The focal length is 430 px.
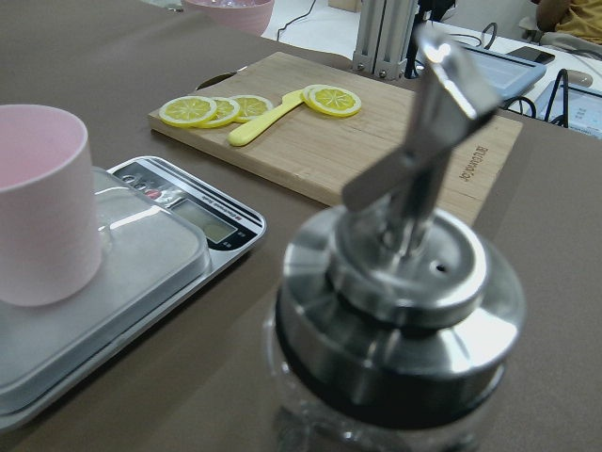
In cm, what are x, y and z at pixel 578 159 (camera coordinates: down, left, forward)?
(-6.9, -29.2, 45.8)

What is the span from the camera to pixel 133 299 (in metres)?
0.241

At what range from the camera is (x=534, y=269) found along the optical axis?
33.0 centimetres

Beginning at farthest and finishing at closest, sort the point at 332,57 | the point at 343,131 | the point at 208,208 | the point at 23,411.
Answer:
the point at 332,57, the point at 343,131, the point at 208,208, the point at 23,411

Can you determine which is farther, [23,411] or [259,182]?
[259,182]

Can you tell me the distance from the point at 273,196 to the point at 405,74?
328 millimetres

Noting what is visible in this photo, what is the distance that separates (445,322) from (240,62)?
23.06 inches

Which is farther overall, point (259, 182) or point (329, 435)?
point (259, 182)

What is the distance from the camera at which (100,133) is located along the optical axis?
17.37 inches

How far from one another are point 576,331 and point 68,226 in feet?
1.024

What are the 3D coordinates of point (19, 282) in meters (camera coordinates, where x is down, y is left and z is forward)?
(0.028, 0.138, 0.211)

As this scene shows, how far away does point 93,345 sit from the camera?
228mm

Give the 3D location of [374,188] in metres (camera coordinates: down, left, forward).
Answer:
(-0.007, -0.014, 0.082)

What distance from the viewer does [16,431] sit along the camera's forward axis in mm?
218

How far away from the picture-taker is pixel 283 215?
36.1 centimetres

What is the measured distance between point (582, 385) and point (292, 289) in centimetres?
25.4

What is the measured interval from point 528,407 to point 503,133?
11.93 inches

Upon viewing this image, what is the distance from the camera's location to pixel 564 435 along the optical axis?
0.235 meters

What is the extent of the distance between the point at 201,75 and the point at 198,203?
0.293 m

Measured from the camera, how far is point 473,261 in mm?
87

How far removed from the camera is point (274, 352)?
4.02 inches

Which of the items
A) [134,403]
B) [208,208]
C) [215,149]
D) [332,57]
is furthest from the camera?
[332,57]

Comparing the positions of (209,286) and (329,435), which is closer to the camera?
(329,435)
